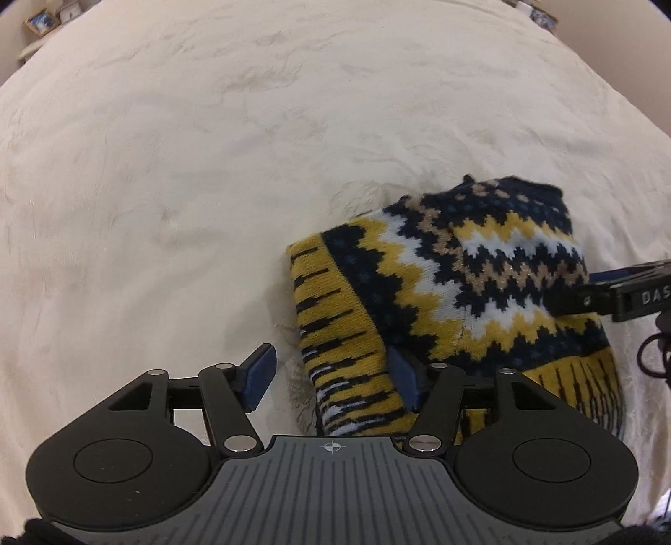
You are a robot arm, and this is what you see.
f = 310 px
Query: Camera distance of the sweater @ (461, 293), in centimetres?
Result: 14.3 centimetres
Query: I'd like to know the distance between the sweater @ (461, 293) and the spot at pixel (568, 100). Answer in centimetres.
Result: 48.4 centimetres
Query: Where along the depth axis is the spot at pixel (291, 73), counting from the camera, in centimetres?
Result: 22.9 centimetres
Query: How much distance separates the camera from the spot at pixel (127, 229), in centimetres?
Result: 15.0 centimetres
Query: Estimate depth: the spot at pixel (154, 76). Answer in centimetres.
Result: 21.5 centimetres
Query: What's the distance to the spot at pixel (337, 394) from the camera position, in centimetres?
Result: 13.0 centimetres
